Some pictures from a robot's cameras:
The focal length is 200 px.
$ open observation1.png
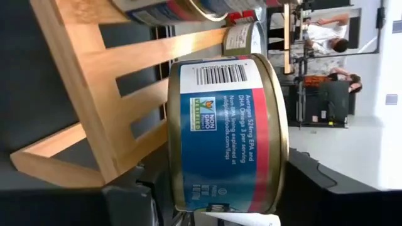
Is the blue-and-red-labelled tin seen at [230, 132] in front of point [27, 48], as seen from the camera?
yep
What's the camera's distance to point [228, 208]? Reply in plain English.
That's 8.6 cm.
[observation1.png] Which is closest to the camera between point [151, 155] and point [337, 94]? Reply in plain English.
Looks like point [151, 155].
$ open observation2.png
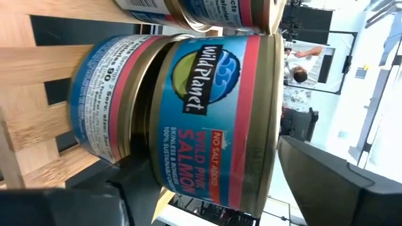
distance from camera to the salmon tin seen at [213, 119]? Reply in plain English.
I'd say 7.5 cm.
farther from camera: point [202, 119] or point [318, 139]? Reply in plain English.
Probably point [318, 139].
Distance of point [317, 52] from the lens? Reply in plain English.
Somewhere near 305.0 cm.
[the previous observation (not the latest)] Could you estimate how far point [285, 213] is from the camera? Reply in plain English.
Approximately 8.0 cm.
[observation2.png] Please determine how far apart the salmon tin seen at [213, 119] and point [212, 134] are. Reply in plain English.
0.6 cm or so.
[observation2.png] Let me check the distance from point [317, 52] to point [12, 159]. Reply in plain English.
They're about 361.4 cm apart.
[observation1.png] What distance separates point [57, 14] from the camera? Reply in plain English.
Somewhere near 8.4 cm.
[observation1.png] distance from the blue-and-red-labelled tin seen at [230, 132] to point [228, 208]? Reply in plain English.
About 3.4 cm, straight-line.
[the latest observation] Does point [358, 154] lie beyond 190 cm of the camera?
yep
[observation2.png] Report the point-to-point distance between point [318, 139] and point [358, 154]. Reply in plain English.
58.5 cm or so.
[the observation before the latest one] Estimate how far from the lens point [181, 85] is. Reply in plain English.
Roughly 8.5 cm.
